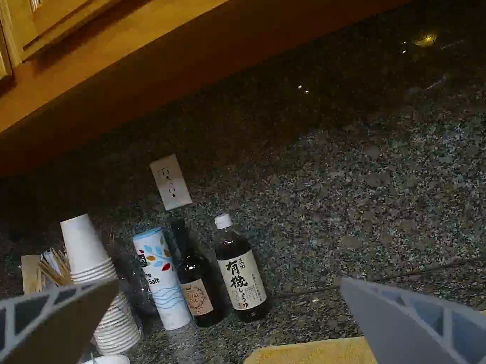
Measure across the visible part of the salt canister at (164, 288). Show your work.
Actual span ≈ 21.1 cm
Edge pixels: (145, 232), (178, 327)
Span in the image = sqrt((178 - 145)^2 + (327 - 232)^2) = 101 px
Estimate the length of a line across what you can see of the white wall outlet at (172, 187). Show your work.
Actual span ≈ 11.1 cm
Edge pixels: (162, 158), (179, 206)
Span in the image = sqrt((179 - 162)^2 + (206 - 158)^2) = 51 px
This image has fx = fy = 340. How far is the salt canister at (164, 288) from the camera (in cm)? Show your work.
Depth = focal length * actual span / span in the image = 340 * 21.1 / 101 = 71.0 cm
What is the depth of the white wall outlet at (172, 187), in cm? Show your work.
Depth = focal length * actual span / span in the image = 340 * 11.1 / 51 = 74.0 cm
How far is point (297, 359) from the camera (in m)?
0.457
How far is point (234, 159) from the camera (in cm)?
67.9
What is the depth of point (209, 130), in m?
0.686
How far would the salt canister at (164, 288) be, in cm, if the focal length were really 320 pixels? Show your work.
Depth = focal length * actual span / span in the image = 320 * 21.1 / 101 = 66.9 cm
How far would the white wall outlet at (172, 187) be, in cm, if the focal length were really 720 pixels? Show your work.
Depth = focal length * actual span / span in the image = 720 * 11.1 / 51 = 156.7 cm
